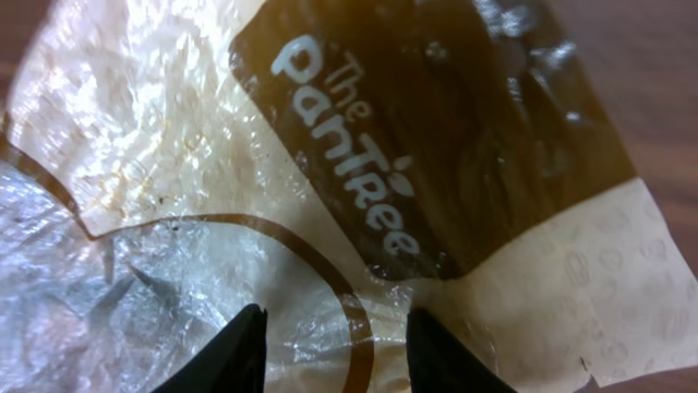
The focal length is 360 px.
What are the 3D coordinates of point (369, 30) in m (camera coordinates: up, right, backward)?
(0.036, 0.005, -0.077)

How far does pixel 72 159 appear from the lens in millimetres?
105

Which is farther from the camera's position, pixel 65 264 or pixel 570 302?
pixel 65 264

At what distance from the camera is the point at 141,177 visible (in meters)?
0.100

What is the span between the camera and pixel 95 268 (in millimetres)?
112

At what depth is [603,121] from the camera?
0.236 feet

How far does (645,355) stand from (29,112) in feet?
0.590

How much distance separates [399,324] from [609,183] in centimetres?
6.0

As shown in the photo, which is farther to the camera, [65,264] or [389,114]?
[65,264]

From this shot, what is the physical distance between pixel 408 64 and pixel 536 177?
3.8cm

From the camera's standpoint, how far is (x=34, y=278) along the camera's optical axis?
0.117 m

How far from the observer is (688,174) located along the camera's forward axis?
0.071 metres

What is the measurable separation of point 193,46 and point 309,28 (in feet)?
0.104

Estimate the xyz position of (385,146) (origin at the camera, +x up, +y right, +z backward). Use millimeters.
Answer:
(11, 9, -84)

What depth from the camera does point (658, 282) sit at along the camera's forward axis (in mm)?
77

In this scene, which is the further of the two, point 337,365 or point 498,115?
point 337,365

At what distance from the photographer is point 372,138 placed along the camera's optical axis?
84mm

